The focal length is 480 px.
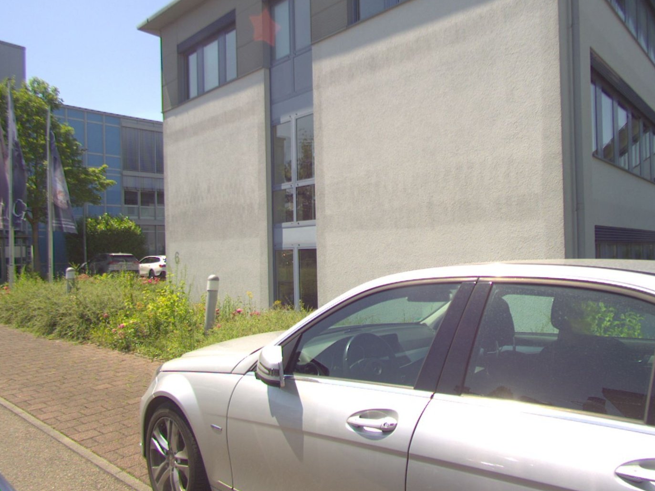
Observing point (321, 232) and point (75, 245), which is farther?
point (75, 245)

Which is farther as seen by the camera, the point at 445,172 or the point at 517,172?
the point at 445,172

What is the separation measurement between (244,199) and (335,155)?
3.60 meters

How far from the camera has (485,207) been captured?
8053mm

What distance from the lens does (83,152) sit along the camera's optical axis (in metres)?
31.3

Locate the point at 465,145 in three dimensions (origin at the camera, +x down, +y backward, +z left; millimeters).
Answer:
(-1747, -8311, -2465)

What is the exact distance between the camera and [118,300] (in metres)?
9.98

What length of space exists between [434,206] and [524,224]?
1.78 metres

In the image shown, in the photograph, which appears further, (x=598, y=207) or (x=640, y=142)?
(x=640, y=142)

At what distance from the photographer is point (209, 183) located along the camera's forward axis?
48.0ft

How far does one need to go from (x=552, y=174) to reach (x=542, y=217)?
68 cm

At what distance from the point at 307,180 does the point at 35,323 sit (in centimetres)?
629

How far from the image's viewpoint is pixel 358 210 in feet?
33.5

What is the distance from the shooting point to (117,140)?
122ft

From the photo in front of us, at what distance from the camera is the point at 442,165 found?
8672 mm

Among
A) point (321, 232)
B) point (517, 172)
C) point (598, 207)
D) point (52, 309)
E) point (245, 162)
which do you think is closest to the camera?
point (517, 172)

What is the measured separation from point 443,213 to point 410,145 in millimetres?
1525

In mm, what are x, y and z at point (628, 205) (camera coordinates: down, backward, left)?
(-827, -9718, -6453)

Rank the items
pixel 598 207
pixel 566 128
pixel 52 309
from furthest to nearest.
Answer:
pixel 52 309 → pixel 598 207 → pixel 566 128

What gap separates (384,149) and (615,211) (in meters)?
4.77

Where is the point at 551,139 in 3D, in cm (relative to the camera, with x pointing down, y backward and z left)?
(-163, -723, -354)

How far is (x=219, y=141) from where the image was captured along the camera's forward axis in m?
14.2

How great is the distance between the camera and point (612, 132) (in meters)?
9.82
